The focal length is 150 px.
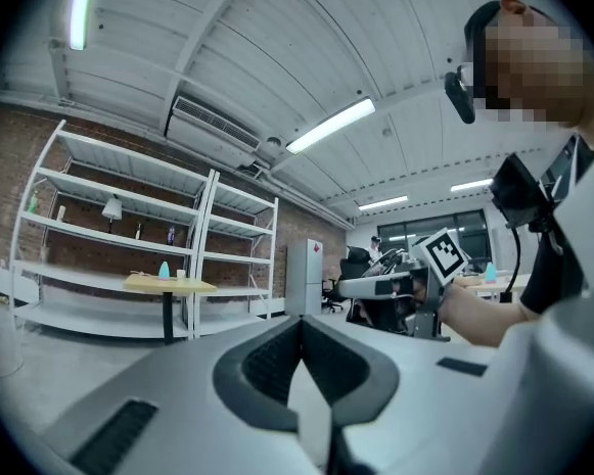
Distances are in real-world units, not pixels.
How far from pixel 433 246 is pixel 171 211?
2132mm

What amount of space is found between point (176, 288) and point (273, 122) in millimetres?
2306

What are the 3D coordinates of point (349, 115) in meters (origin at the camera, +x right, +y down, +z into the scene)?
(0.566, -1.354, 1.403)

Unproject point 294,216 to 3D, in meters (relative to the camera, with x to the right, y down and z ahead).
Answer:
(-0.051, -0.515, 3.663)

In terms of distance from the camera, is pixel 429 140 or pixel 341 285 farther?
pixel 429 140

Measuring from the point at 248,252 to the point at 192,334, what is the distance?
1.570 m

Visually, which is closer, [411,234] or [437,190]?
[437,190]

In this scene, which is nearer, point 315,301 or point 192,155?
point 192,155

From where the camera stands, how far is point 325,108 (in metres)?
1.665

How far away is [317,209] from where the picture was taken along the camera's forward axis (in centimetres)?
397.4

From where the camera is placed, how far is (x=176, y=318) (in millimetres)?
1500

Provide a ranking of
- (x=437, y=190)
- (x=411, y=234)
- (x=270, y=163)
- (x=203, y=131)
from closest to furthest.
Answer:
(x=203, y=131) → (x=270, y=163) → (x=437, y=190) → (x=411, y=234)

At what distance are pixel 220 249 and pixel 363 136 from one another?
2845mm

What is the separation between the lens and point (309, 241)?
293.7 cm

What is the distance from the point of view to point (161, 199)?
1.687 metres

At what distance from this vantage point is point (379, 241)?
3144 millimetres

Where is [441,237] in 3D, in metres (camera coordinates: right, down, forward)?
(0.209, -0.001, 0.174)

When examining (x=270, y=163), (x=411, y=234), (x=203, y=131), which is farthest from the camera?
(x=411, y=234)

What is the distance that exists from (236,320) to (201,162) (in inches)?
97.28

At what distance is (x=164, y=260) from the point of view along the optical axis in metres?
1.654

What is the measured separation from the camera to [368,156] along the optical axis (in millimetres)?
2460

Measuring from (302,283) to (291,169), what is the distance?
2272mm

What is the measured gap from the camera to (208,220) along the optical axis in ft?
5.200
